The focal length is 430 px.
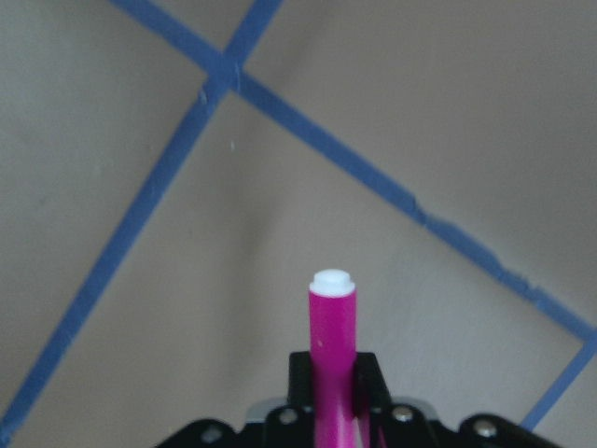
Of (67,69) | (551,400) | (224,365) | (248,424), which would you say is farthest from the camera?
(551,400)

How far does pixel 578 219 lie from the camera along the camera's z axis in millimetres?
261

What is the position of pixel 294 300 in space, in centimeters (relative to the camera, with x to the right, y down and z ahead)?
(-0.4, 4.3, 24.8)

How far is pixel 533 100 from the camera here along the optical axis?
0.252 metres

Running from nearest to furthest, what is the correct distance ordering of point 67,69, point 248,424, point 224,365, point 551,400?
point 248,424, point 67,69, point 224,365, point 551,400

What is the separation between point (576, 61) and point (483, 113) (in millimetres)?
64

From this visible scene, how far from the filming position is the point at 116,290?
229mm

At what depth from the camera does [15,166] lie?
0.215 metres

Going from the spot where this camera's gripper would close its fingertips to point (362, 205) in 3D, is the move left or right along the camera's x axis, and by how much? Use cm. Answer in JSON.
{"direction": "right", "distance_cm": 2.3}

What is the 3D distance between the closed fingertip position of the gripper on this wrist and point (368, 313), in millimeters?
102

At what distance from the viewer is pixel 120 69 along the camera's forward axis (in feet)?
0.687

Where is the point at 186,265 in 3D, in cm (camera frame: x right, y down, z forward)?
(-6.1, 2.2, 23.2)

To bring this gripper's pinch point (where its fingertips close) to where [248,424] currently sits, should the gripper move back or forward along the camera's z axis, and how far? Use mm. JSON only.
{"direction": "back", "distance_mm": 41}

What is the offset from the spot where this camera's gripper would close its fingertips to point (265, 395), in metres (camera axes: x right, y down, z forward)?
(-0.032, 0.044, 0.097)

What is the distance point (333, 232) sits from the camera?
245 millimetres

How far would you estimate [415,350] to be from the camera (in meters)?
0.265

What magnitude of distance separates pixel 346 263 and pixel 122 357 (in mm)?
134

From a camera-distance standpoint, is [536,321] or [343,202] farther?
[536,321]

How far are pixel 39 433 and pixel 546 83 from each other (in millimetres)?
351

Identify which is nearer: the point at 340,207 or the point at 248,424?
the point at 248,424

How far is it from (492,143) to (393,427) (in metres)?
0.196

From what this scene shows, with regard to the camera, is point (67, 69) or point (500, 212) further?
point (500, 212)

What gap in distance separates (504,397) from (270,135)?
0.216m

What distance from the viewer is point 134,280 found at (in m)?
0.229

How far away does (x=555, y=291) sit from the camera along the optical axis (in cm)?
26.5

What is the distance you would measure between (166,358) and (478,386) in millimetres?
189

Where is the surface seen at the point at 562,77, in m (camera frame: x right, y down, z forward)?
(0.153, -0.085, 0.252)
